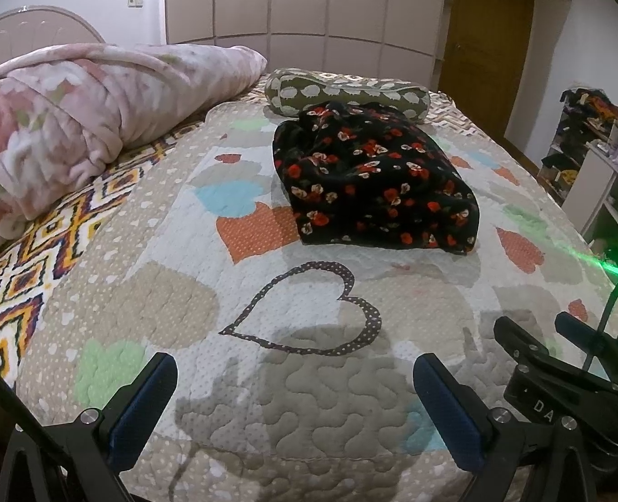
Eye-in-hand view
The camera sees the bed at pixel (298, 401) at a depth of 17.1 centimetres.
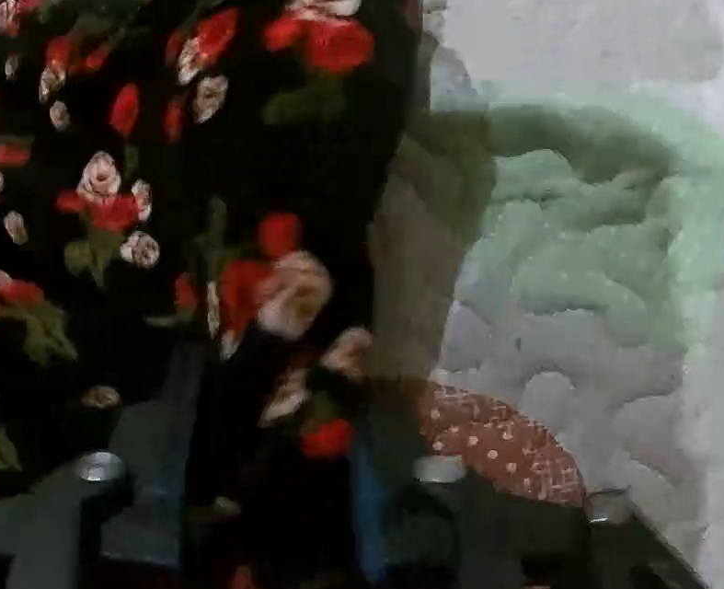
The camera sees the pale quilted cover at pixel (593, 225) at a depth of 14.3 centimetres.
